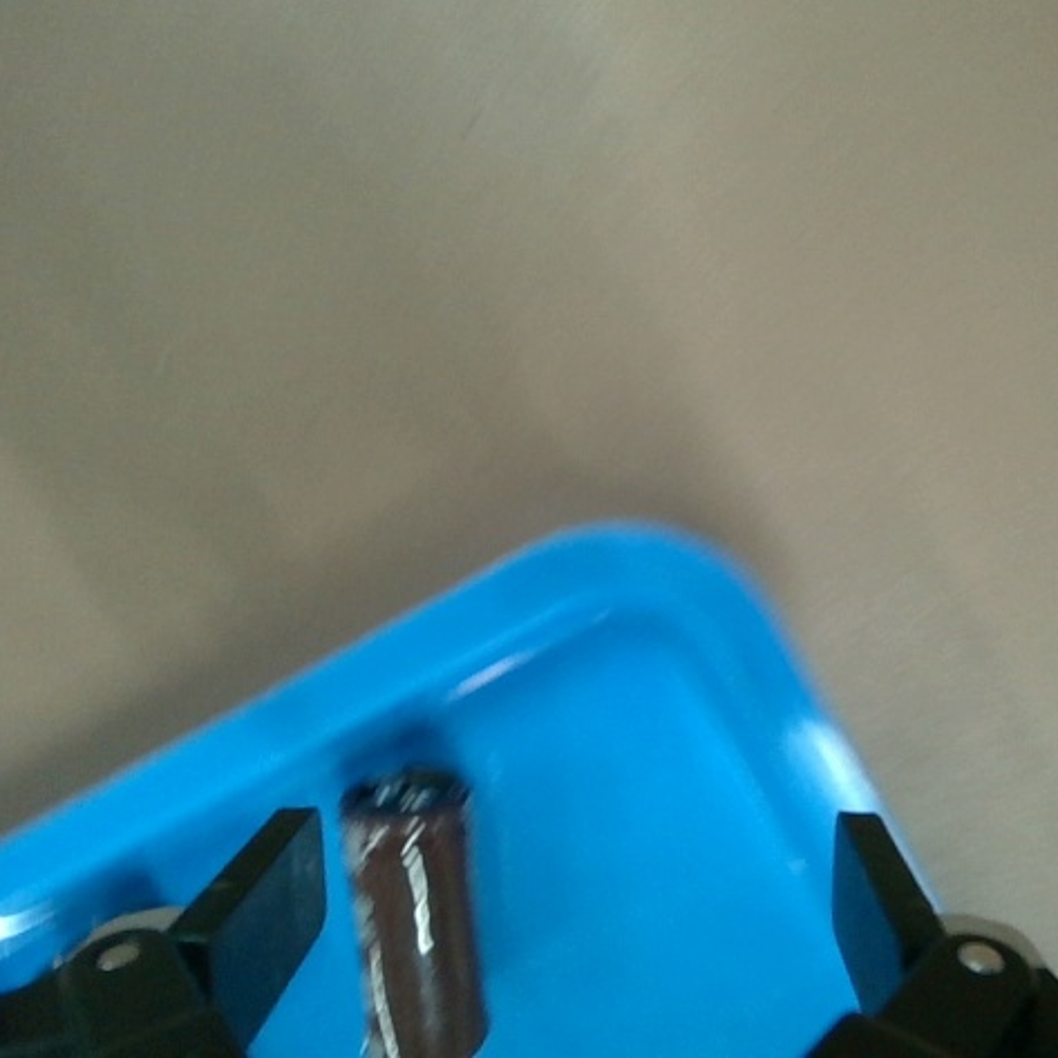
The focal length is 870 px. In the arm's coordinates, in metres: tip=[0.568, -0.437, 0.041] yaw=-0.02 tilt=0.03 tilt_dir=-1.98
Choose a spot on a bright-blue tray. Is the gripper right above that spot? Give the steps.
Bright-blue tray: at (654, 761)
Where the gripper would land: (593, 765)
Error right in the picture ≈ 0.015 m
Error up in the picture ≈ 0.000 m
Picture right, in the arm's axes = (cos(yaw), sin(yaw)) = (cos(-0.02), sin(-0.02)) = (1.000, -0.020)
Picture up, in the arm's axes = (-sin(yaw), cos(yaw)) = (0.020, 1.000)
Move = error right × picture right + error up × picture up = 0.015 × (1.000, -0.020) + 0.000 × (0.020, 1.000) = (0.015, 0.000) m
New position = tip + move = (0.568, -0.437) + (0.015, 0.000) = (0.583, -0.437) m
Length of the move = √(0.015² + 0.000²) = 0.015 m
Lined up (within 0.02 m)? 0.015 < 0.02, so yes
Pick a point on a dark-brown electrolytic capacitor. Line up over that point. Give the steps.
Dark-brown electrolytic capacitor: at (405, 822)
Where the gripper would land: (593, 765)
Error right in the picture ≈ -0.040 m
Error up in the picture ≈ -0.004 m
Picture right, in the arm's axes = (cos(yaw), sin(yaw)) = (cos(-0.02), sin(-0.02)) = (1.000, -0.020)
Picture up, in the arm's axes = (-sin(yaw), cos(yaw)) = (0.020, 1.000)
Move = error right × picture right + error up × picture up = -0.040 × (1.000, -0.020) + (-0.004) × (0.020, 1.000) = (-0.040, -0.003) m
New position = tip + move = (0.568, -0.437) + (-0.040, -0.003) = (0.528, -0.440) m
Length of the move = √((-0.040)² + (-0.003)²) = 0.040 m
Lined up before the move (within 0.02 m)? 0.040 ≥ 0.02, so no
